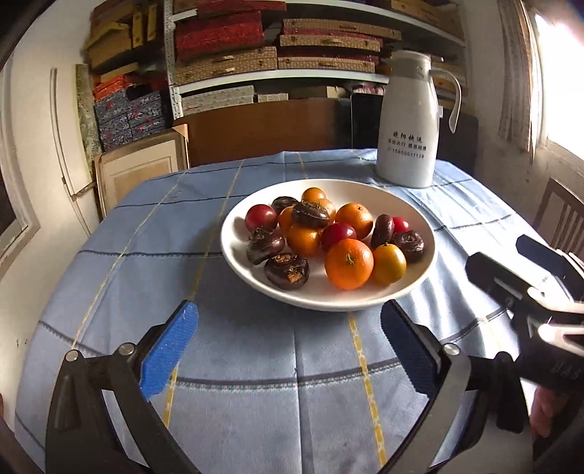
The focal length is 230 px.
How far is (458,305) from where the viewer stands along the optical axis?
0.18 meters

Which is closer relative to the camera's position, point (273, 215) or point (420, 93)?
point (273, 215)

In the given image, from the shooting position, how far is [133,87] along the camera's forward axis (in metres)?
0.90

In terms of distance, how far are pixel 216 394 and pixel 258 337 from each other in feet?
0.21

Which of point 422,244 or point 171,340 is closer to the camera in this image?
point 171,340

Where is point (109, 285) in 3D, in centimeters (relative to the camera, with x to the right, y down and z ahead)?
(-24.5, 6.2, 23.0)

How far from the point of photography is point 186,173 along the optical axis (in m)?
0.55

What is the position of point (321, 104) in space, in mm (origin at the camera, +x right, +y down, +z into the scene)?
(173, -714, 1018)

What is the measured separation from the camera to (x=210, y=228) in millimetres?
325

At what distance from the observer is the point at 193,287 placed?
0.761 ft

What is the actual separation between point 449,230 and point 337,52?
1153 mm

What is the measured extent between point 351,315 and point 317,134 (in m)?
1.11

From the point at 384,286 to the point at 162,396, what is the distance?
22.9 centimetres

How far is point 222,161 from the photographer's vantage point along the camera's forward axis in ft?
3.66

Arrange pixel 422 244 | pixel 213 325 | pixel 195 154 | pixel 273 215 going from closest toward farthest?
pixel 213 325 < pixel 422 244 < pixel 273 215 < pixel 195 154

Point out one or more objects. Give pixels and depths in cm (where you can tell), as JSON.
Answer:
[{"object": "wooden chair", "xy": [562, 218]}, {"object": "cardboard box", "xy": [225, 95], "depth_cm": 97.3}, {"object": "white plate", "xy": [328, 303]}, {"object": "white thermos jug", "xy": [408, 138], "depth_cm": 36.4}]

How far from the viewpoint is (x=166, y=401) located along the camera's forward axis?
12.8 cm

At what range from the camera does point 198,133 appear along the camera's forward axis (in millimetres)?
1022
